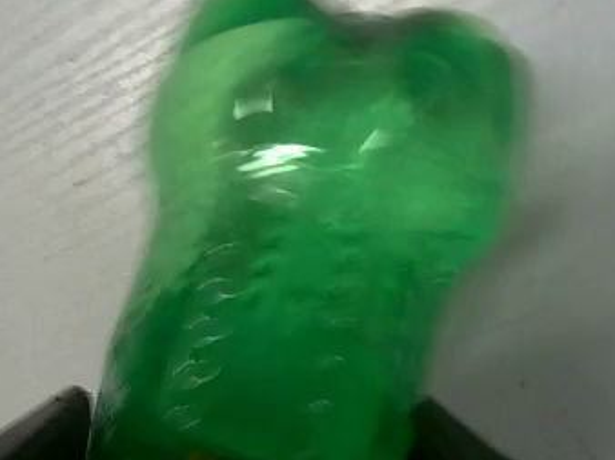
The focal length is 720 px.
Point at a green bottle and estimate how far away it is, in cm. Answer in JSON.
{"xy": [332, 148], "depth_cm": 10.5}
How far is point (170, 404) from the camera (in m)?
0.111
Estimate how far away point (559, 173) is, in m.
0.144
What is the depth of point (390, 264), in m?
0.109
